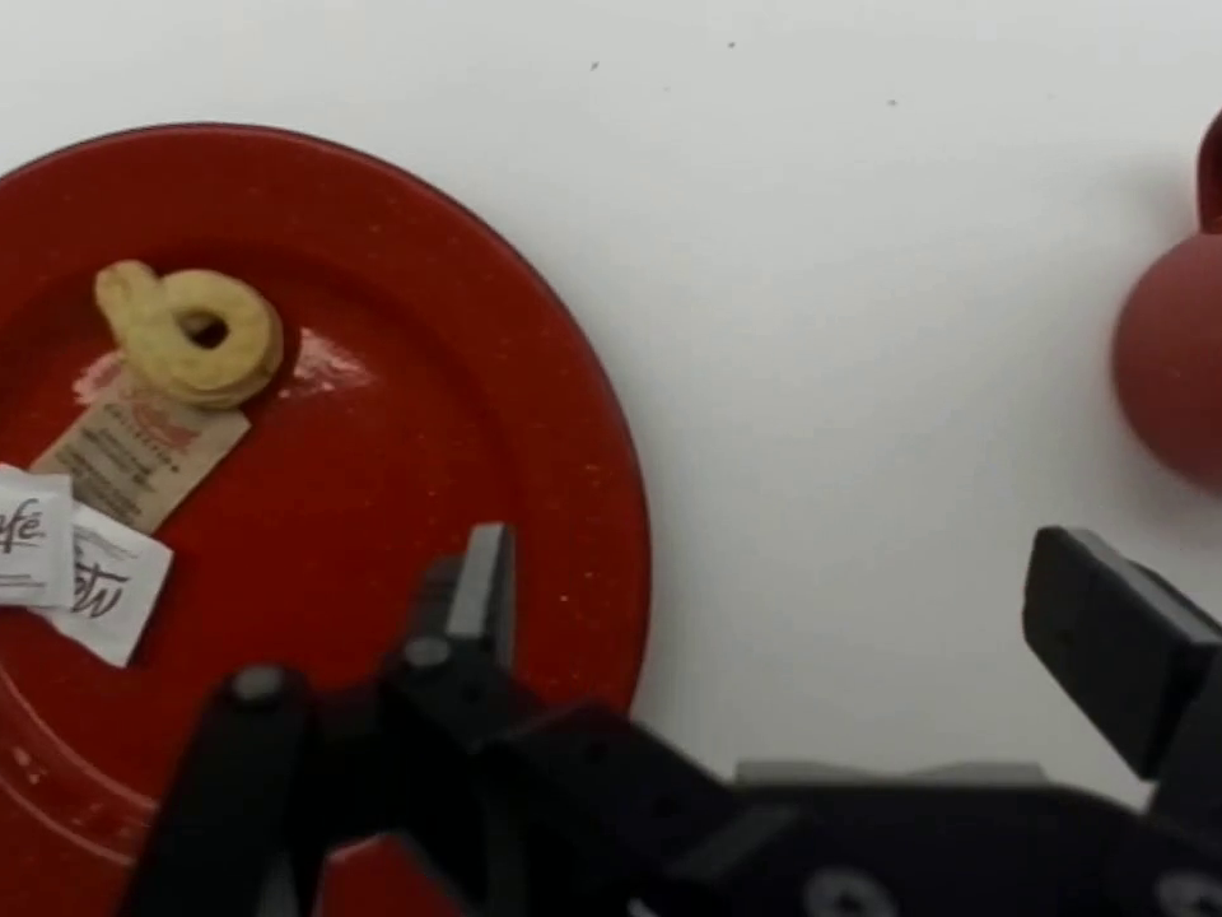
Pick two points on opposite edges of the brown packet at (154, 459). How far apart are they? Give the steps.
True size ≈ 4.2 cm
Edges: (93, 401), (189, 492)
Apparent size = sqrt((189 - 93)^2 + (492 - 401)^2) = 132 px
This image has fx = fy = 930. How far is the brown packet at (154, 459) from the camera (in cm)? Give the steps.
Depth = focal length * true size / apparent size = 930 * 4.2 / 132 = 29.6 cm
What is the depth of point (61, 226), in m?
0.283
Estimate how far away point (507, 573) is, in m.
0.143
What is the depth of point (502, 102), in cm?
29.1
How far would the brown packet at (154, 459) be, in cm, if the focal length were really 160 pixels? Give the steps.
Depth = focal length * true size / apparent size = 160 * 4.2 / 132 = 5.1 cm
